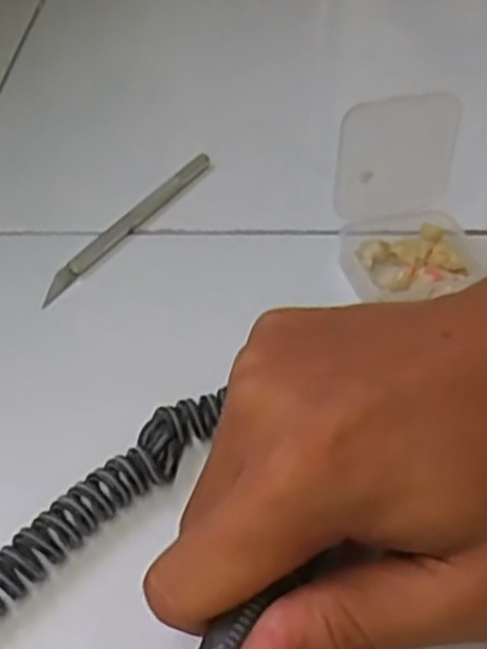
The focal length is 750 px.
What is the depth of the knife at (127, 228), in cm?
38.3
